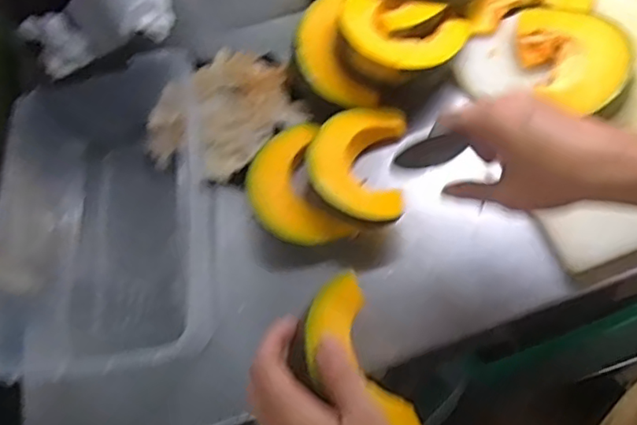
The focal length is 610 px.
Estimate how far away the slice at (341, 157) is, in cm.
51.8
